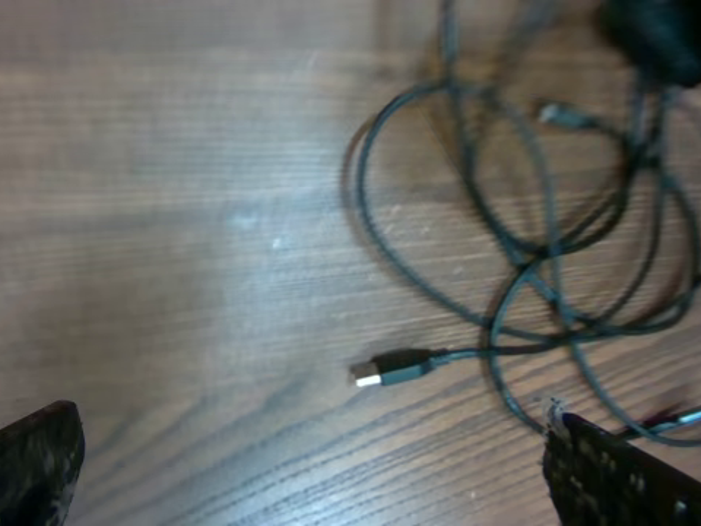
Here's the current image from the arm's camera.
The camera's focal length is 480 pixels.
Query: Estimate depth: point (x=397, y=133). Give it in cm. Reply in plain English.
Result: Estimated at 25.4 centimetres.
Query: distance from camera to point (x=167, y=395) in cm? Reply in plain English.
Result: That's 21.8 centimetres.
Query: What's the camera's distance to point (x=97, y=449) in cm? Reply in plain English.
Result: 20.9 centimetres or so.
Query: Tell me if point (x=447, y=412) is beyond 10 centimetres from the camera. Yes or no?
Result: Yes.
Query: Tell me how far into the scene point (x=592, y=403) sits, measured from the camera. Give it in cm. Reply in plain English.
Result: Looks like 28.9 centimetres.
Query: Between point (x=335, y=31) and point (x=687, y=219), which is nearer the lens? Reply in plain English.
Result: Pretty sure it's point (x=335, y=31).
Query: Taking depth into account, what's the distance between point (x=97, y=449) and point (x=447, y=412) in cm? Reply in plain English.
Result: It comes to 17.6 centimetres.
